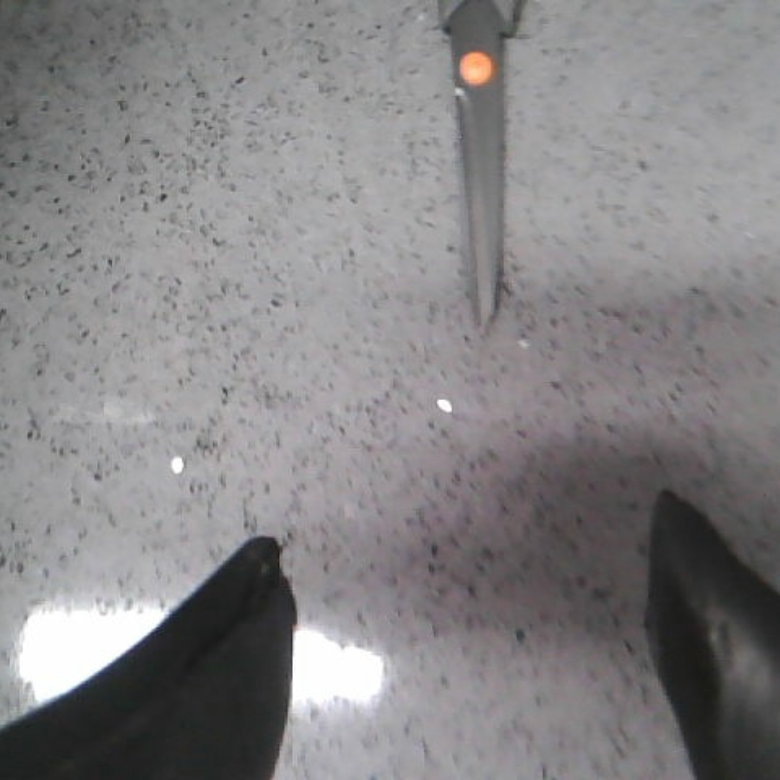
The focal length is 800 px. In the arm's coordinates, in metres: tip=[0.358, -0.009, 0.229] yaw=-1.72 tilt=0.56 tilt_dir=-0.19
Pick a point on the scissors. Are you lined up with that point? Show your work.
Scissors: at (485, 49)
Going straight down, the gripper lands at: (467, 564)
Gap right in the picture ≈ 0.009 m
Gap up in the picture ≈ 0.157 m
Picture right, in the arm's axes = (cos(yaw), sin(yaw)) = (cos(-1.72), sin(-1.72)) = (-0.149, -0.989)
Picture up, in the arm's axes = (-sin(yaw), cos(yaw)) = (0.989, -0.149)
Move = gap right × picture right + gap up × picture up = 0.009 × (-0.149, -0.989) + 0.157 × (0.989, -0.149) = (0.154, -0.032) m
Goal = tip + move = (0.358, -0.009) + (0.154, -0.032) = (0.512, -0.041) m
Distance to move = √(0.154² + (-0.032)²) = 0.157 m
Lined up (within 0.02 m)? 0.157 ≥ 0.02, so no
